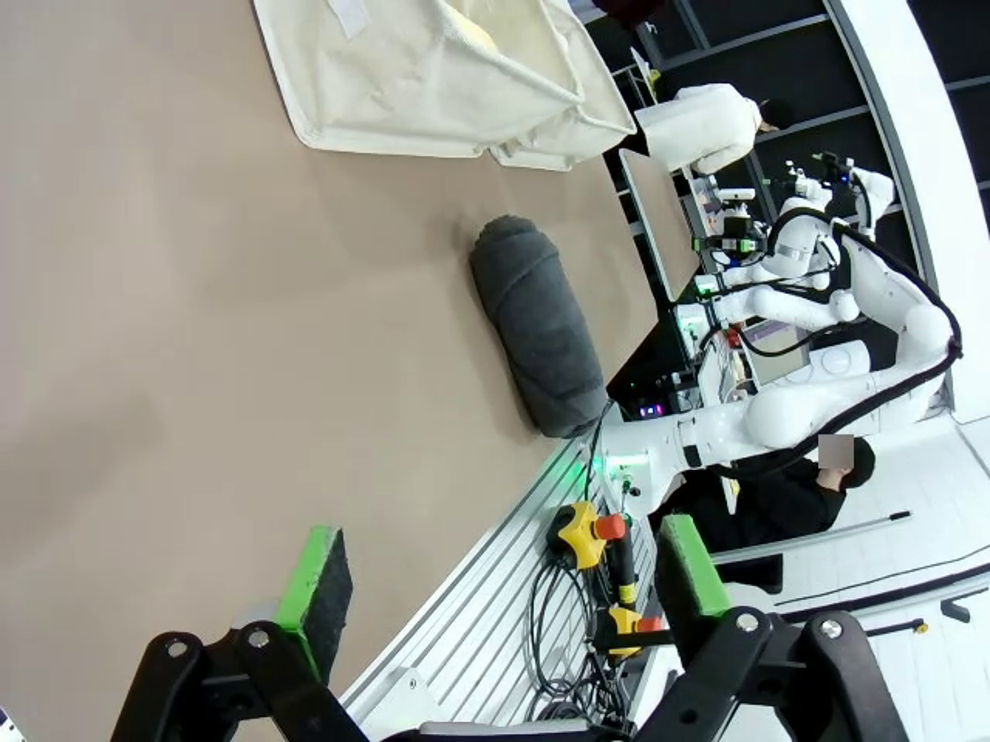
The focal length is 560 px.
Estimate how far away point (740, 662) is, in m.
0.081
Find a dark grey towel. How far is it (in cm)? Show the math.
Location: (523, 289)
Endpoints: (502, 341), (579, 310)
Apparent span = sqrt((579 - 502)^2 + (341 - 310)^2) = 83 px
Physical span ≈ 7.6 cm
Depth = focal length * physical span / apparent span = 560 * 7.6 / 83 = 51.3 cm
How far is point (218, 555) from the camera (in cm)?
23.5
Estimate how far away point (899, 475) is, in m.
3.427
